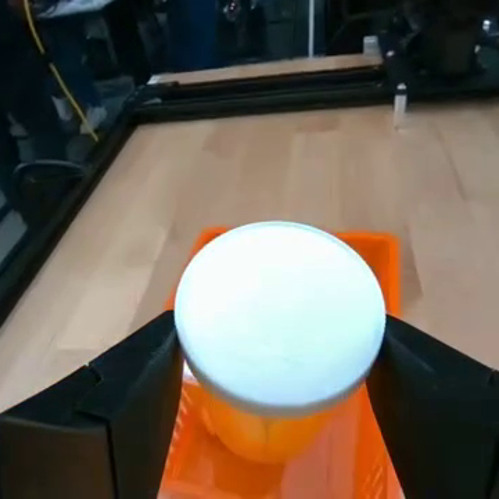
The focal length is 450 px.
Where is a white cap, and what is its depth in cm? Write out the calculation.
Location: (280, 298)
Edges: (175, 318), (384, 318)
Span in pixels = 384 - 175 = 209 px
Real span ~ 4.6 cm
Depth = focal length * real span / span in pixels = 450 * 4.6 / 209 = 9.9 cm
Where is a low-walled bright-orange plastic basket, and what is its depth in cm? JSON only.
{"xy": [343, 469], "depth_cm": 20.7}
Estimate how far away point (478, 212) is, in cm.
33.0
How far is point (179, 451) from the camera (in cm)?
21.9
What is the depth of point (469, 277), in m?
0.285
